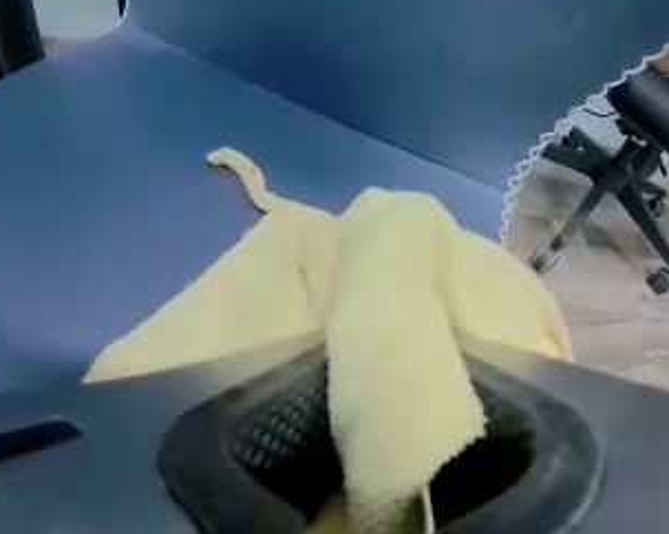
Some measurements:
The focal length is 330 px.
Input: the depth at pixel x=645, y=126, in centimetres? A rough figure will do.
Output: 36 cm.
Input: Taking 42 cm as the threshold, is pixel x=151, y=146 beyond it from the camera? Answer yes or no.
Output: No.
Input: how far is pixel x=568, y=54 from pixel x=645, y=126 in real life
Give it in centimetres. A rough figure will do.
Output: 50 cm.
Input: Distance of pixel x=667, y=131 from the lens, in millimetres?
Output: 343 mm.
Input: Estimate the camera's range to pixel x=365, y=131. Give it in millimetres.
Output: 180 mm.
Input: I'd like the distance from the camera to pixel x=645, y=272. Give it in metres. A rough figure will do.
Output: 0.68 m.
